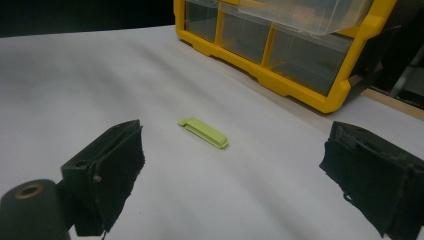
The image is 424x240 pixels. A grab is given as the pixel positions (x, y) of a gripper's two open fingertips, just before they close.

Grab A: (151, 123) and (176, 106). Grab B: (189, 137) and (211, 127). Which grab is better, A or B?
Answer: B

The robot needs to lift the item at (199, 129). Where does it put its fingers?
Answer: [[191, 140], [211, 125]]

